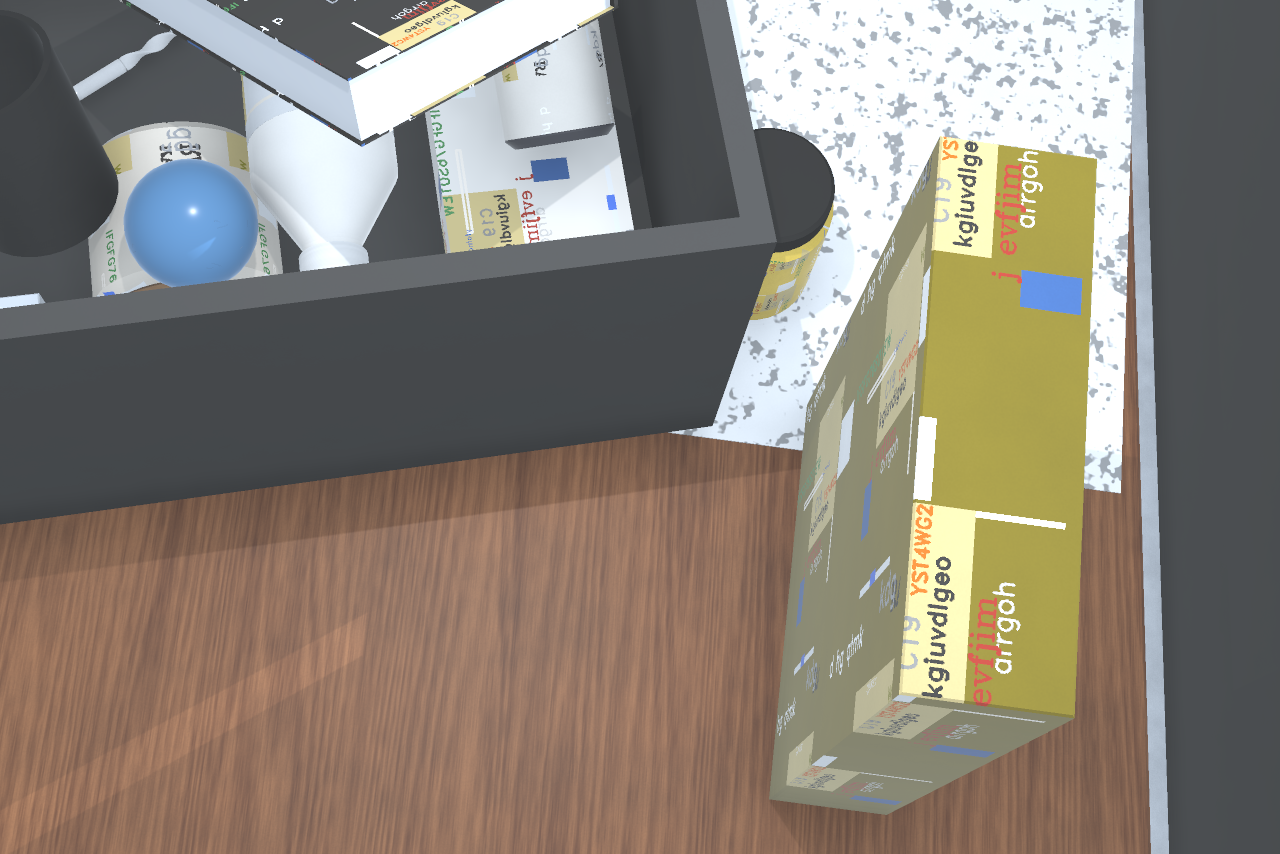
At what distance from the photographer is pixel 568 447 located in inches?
33.81

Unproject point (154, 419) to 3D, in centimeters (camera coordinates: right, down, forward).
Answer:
(-20.3, -0.3, 72.7)

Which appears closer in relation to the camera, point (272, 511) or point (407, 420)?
point (407, 420)

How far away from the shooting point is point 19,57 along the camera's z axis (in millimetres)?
755

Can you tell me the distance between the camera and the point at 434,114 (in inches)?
33.45

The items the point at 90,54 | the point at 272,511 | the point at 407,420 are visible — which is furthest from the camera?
the point at 90,54

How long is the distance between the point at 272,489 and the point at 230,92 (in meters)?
0.22

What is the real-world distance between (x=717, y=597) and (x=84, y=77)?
423mm

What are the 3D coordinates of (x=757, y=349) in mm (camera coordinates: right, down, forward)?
(60, -39, 882)

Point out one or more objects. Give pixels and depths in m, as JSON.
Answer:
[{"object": "box", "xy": [944, 491], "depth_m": 0.561}]

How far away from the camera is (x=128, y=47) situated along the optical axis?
0.91 meters

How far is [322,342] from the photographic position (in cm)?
67.8

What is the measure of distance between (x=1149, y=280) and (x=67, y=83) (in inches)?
43.74

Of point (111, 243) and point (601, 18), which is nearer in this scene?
point (111, 243)

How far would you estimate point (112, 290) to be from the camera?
2.581 ft

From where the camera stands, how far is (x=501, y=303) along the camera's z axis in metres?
0.67

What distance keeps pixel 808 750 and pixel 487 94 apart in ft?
1.18

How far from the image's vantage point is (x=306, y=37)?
643 millimetres
